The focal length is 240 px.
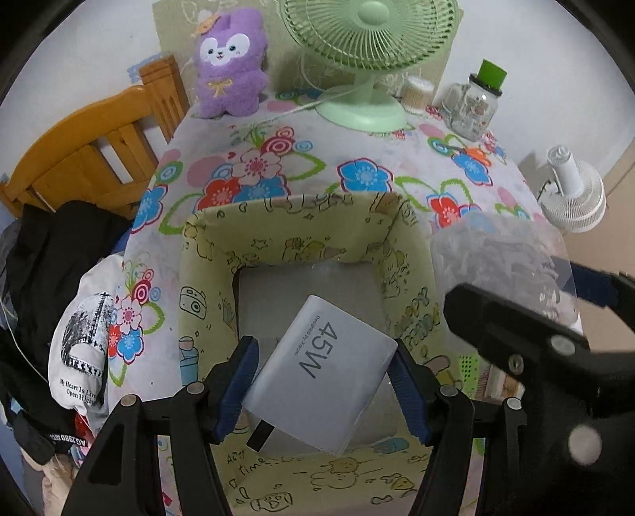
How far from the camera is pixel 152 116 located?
36.5 cm

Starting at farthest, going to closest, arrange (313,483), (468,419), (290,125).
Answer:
1. (290,125)
2. (313,483)
3. (468,419)

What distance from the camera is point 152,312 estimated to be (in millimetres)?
215

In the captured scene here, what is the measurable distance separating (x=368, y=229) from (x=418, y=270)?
5.4 centimetres

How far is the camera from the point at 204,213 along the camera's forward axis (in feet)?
0.485

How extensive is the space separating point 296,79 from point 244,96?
0.144 metres

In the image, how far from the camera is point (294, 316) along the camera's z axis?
0.217 m

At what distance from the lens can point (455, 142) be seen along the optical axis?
368 mm

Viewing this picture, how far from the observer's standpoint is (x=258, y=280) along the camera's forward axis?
22.6 cm

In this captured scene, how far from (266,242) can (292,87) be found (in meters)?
0.433

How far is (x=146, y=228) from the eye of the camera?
255 millimetres

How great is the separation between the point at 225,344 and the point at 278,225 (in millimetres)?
92

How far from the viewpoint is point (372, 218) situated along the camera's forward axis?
0.577 feet

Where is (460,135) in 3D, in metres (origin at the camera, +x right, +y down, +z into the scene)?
(0.290, -0.294, 0.379)

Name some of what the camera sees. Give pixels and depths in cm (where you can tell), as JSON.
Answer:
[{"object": "wooden chair", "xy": [87, 159]}, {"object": "yellow cartoon-print fabric box", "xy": [293, 214], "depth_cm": 16.3}]

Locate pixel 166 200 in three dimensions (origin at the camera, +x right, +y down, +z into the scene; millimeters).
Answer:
(-211, -105, 274)

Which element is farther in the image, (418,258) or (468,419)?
(418,258)

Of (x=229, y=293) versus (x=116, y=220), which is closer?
(x=229, y=293)
